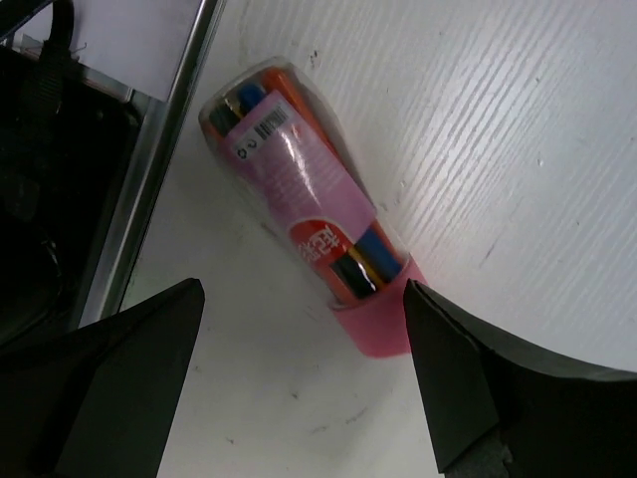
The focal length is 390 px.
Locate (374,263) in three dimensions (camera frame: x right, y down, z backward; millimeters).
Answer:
(22, 7, -152)

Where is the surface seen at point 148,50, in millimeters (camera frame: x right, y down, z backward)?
(-74, -85, -168)

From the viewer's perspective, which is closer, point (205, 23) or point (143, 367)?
point (143, 367)

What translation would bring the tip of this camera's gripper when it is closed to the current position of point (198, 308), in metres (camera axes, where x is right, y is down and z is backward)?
(-0.039, 0.007, 0.003)

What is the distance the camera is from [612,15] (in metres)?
0.15

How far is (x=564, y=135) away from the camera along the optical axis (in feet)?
0.55

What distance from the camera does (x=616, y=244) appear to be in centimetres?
18.0

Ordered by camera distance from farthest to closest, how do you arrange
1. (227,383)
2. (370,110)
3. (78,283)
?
(227,383)
(78,283)
(370,110)

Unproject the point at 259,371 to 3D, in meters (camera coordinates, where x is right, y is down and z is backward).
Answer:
(-0.033, 0.070, -0.216)

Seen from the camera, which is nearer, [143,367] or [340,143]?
[143,367]

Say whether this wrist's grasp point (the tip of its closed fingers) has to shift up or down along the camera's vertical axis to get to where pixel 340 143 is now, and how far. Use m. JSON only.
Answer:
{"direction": "up", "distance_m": 0.054}

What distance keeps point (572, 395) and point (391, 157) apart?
0.14 m

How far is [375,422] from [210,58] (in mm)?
205

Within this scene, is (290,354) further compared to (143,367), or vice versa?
(290,354)

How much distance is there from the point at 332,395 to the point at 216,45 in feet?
0.61

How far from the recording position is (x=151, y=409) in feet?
0.34

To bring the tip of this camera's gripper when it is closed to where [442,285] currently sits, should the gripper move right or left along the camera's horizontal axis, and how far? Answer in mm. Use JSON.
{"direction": "right", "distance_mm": 67}

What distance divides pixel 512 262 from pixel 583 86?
3.19 inches

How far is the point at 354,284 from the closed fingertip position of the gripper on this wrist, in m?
0.02

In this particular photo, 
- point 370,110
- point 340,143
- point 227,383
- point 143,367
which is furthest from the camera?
point 227,383

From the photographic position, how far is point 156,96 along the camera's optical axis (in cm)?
17.4

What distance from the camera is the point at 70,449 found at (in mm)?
72

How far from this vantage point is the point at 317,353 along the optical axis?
0.21 metres

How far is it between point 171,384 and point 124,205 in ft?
0.35

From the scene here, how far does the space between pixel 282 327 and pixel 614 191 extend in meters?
0.17

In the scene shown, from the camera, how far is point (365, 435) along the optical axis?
8.75 inches

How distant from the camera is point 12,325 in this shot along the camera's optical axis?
0.16 m
